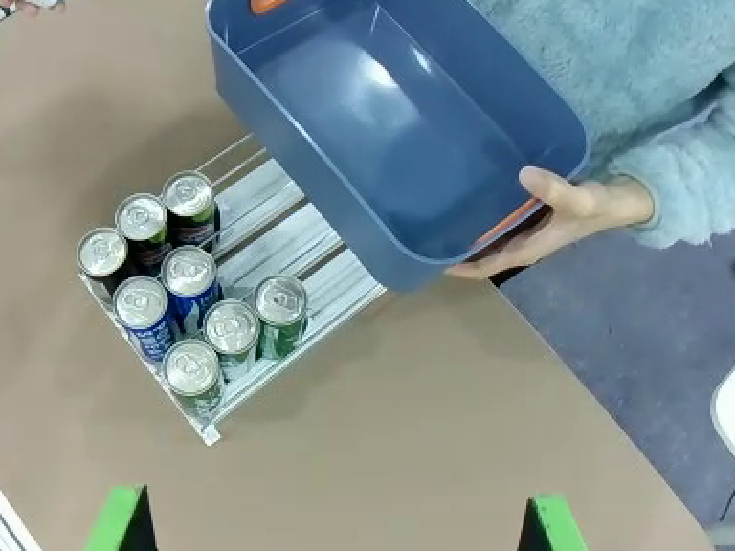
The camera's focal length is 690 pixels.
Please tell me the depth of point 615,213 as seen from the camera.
about 559 mm

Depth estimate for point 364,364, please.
about 762 mm

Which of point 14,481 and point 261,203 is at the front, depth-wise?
point 14,481

